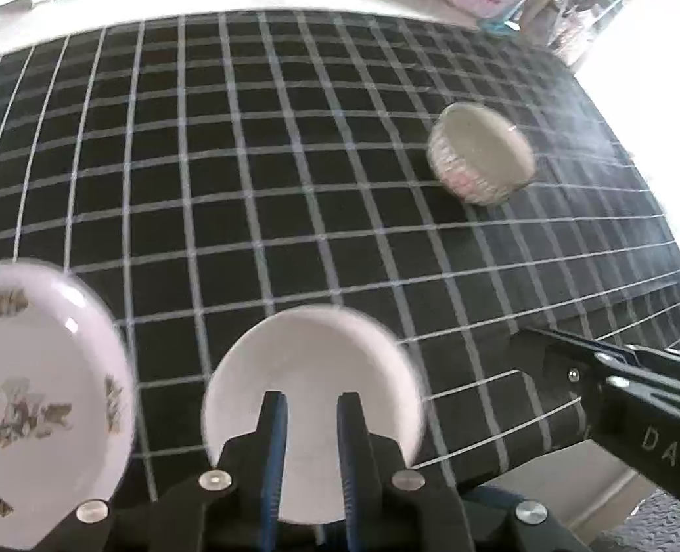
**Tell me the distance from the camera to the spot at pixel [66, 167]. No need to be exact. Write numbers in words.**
Twenty-nine centimetres

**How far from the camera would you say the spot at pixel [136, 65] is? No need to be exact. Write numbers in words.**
Thirty-six centimetres

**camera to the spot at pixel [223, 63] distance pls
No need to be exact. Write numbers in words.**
Thirty-eight centimetres

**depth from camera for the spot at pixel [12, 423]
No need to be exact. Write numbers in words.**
Eighteen centimetres

